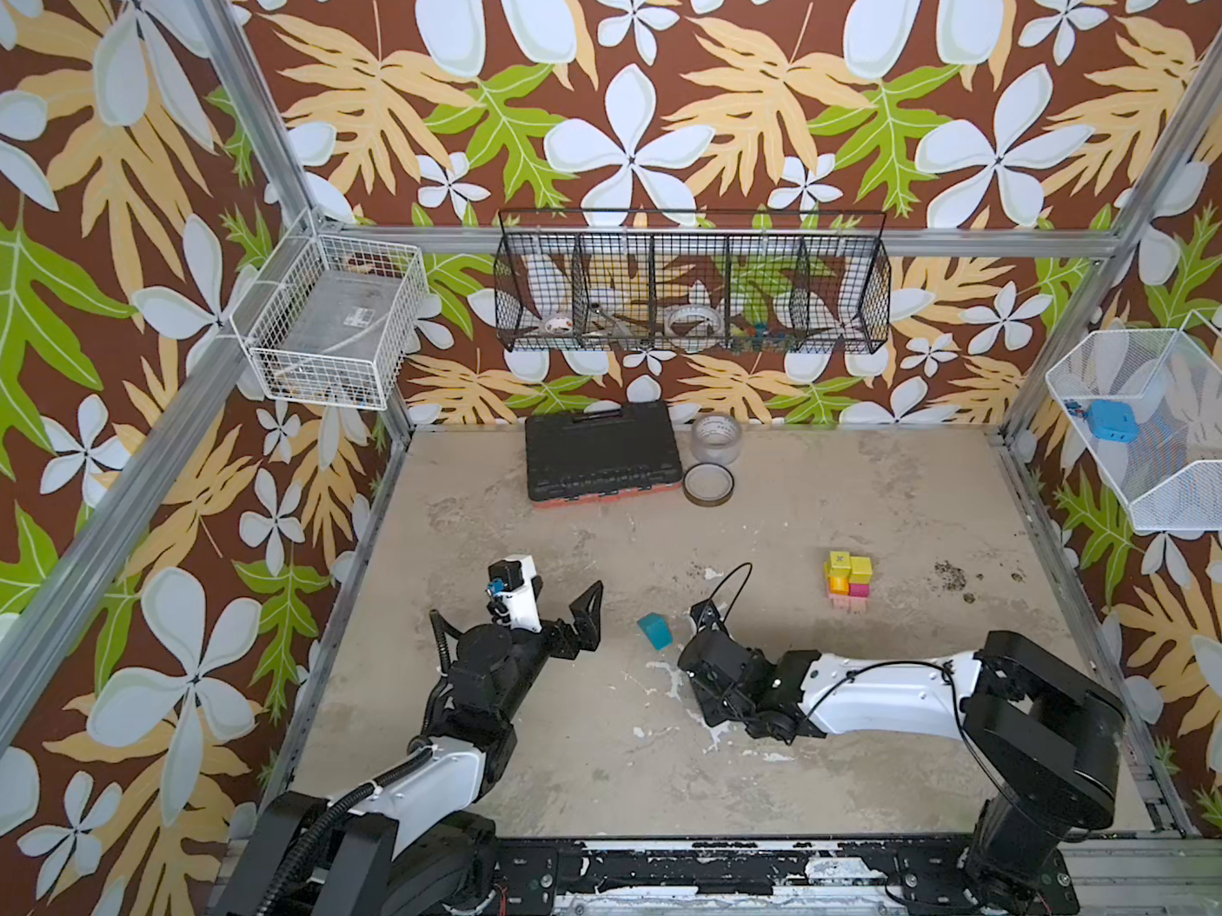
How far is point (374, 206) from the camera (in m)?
0.92
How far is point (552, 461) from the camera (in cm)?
111.0
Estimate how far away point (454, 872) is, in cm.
62.0
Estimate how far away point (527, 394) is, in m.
1.21
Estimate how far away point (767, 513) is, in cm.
111.0
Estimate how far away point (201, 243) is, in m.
0.74
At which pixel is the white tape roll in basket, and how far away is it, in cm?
(690, 320), 100.8 cm
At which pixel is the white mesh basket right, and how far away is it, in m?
(1190, 434), 0.831 m
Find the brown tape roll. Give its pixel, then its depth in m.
(709, 484), 1.142 m
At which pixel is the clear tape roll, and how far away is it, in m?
(716, 437), 1.212 m
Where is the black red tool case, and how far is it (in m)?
(585, 455), 1.130 m
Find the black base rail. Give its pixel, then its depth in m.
(928, 874), 0.758 m
